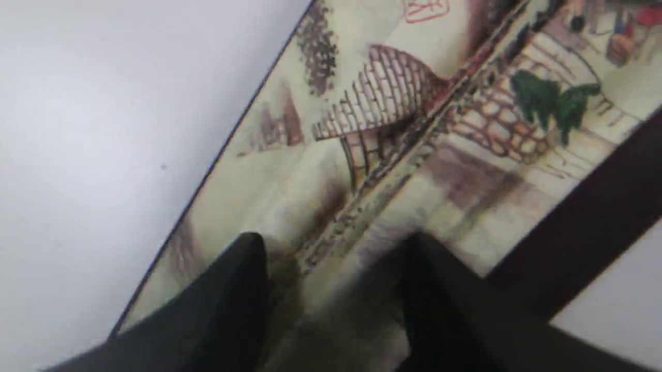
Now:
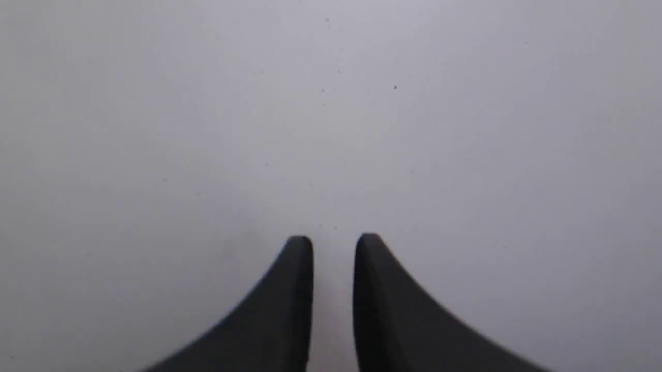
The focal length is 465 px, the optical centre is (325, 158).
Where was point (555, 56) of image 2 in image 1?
out of view
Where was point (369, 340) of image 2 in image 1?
on the gripper
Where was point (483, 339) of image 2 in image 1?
on the gripper
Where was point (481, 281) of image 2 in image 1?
out of view
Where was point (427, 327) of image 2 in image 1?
on the gripper
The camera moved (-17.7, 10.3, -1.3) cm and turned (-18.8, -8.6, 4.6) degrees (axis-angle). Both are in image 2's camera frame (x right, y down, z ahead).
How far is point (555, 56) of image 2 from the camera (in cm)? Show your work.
Match in image 1: out of view, so can't triangulate
Depth by eye: about 15.3 cm
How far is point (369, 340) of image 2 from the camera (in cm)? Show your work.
Match in image 1: it moves with the camera, so can't triangulate
Depth by eye: about 9.2 cm
